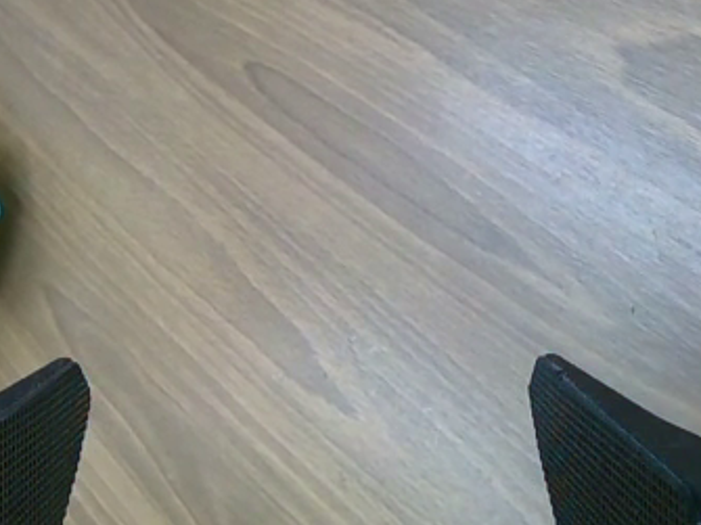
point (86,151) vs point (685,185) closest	Point (685,185)
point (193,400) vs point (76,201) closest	Point (193,400)
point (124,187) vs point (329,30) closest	Point (329,30)
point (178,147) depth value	362 mm
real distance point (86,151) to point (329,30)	148 mm
